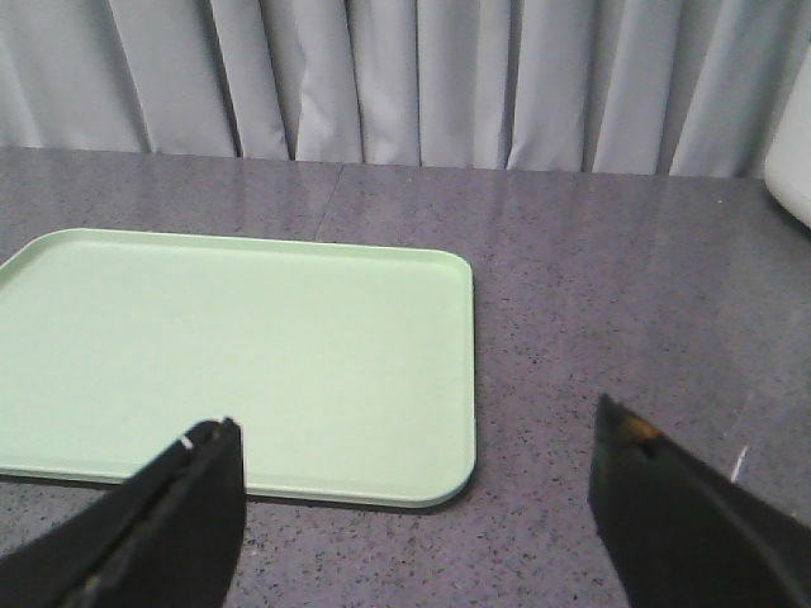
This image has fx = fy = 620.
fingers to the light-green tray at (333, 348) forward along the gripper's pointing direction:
29.6 centimetres.
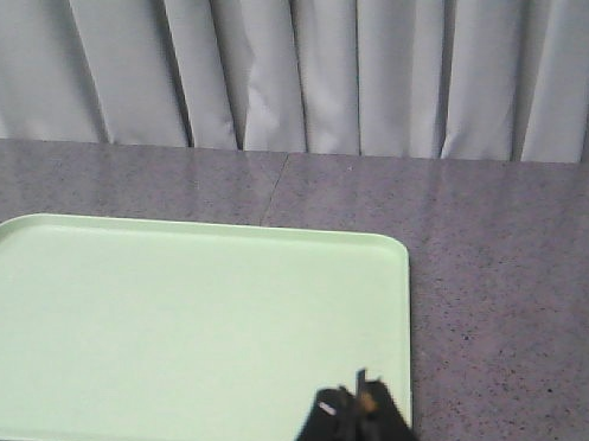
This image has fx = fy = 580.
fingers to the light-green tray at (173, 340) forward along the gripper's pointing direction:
27.8 centimetres.
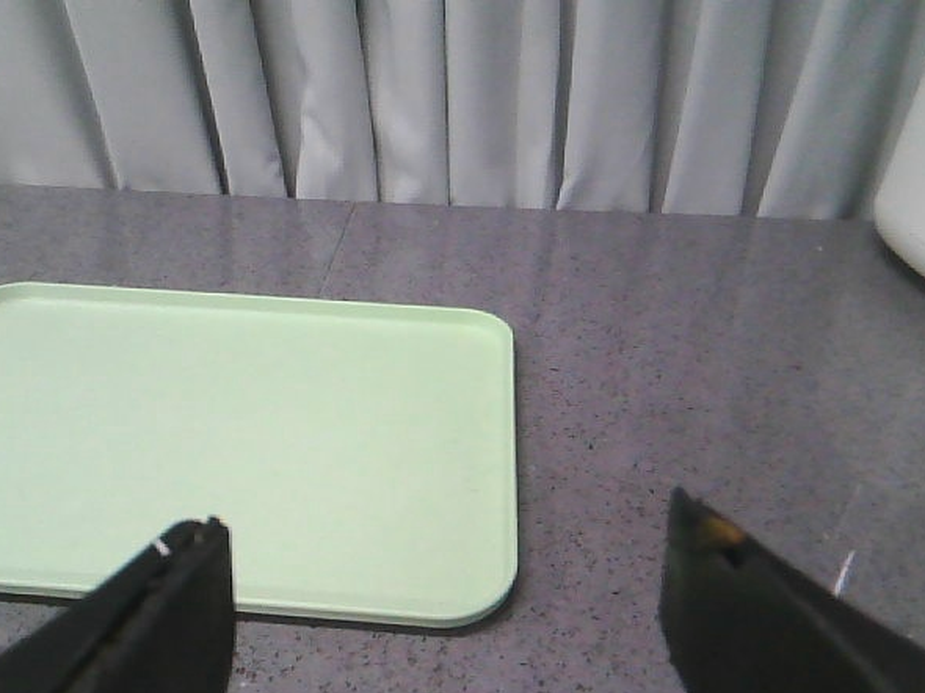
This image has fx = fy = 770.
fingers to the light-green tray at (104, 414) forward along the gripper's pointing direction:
30.6 centimetres.
